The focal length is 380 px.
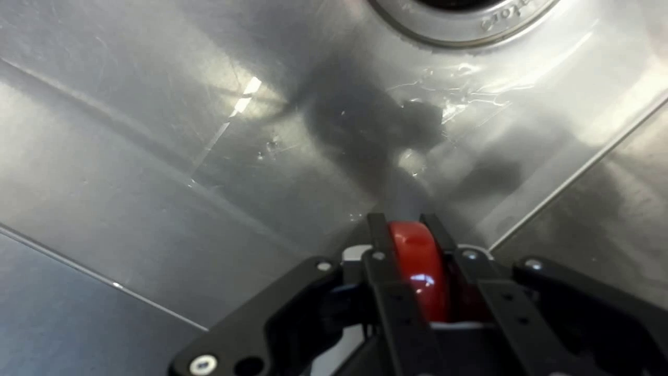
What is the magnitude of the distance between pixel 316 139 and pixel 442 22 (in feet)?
0.28

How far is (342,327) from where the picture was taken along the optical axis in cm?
12.3

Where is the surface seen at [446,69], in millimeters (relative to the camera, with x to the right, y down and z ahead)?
(57, -62, 197)

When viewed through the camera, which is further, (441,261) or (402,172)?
(402,172)

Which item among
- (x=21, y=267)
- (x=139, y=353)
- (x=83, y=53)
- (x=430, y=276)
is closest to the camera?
(x=430, y=276)

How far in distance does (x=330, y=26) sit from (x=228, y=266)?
6.23 inches

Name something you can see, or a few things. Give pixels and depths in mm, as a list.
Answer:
- drain (459, 37): 191 mm

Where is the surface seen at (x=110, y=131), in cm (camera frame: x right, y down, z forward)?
(-12.2, -3.2, 20.6)

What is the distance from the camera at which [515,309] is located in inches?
3.64

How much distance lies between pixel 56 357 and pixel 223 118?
226 mm

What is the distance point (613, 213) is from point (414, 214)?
117 millimetres

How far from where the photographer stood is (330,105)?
20.4cm

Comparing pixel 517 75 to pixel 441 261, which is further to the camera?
pixel 517 75

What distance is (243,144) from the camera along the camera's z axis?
213mm

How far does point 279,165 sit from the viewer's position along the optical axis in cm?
21.9

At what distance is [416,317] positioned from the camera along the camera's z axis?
90 mm

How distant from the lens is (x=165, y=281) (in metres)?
0.25

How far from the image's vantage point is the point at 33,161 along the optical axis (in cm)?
21.2
